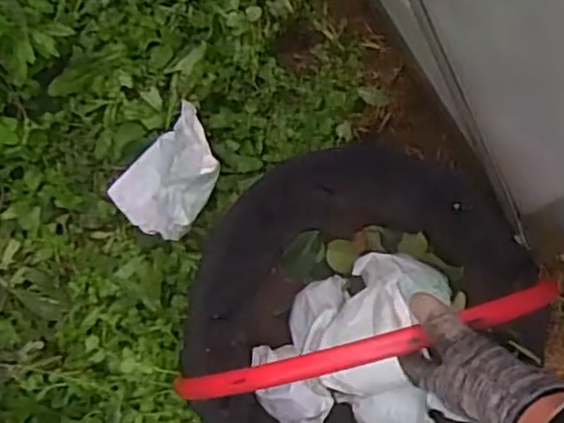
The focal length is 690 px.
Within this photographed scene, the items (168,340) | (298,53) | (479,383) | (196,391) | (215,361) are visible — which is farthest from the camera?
(298,53)

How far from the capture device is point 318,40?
0.985 meters

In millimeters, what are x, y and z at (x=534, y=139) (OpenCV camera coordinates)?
(219, -63, 589)

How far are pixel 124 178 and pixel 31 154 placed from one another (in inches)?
5.64

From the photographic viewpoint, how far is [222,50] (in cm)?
96.8

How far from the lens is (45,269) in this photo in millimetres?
998

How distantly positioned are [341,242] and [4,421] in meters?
0.501

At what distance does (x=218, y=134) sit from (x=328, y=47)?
20.4cm

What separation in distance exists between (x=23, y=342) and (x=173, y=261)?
242 millimetres

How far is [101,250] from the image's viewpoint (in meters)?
0.979

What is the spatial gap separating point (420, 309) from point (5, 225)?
684mm

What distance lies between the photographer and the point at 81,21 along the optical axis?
1009 millimetres

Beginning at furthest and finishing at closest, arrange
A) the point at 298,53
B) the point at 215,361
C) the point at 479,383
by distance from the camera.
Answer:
the point at 298,53, the point at 215,361, the point at 479,383

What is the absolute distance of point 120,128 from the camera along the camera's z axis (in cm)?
98.4

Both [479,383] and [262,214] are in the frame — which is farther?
[262,214]

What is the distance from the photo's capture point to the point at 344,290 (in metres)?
0.860

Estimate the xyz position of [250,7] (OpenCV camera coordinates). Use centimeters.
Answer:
(-4.5, -29.2, 98.8)

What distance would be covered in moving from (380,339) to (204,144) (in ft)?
1.406

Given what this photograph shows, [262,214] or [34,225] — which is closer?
[262,214]

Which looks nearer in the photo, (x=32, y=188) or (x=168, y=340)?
(x=168, y=340)

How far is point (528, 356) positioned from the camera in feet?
1.526

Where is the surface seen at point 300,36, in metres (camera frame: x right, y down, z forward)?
(0.026, -0.250, 0.985)

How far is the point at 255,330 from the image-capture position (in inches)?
34.91
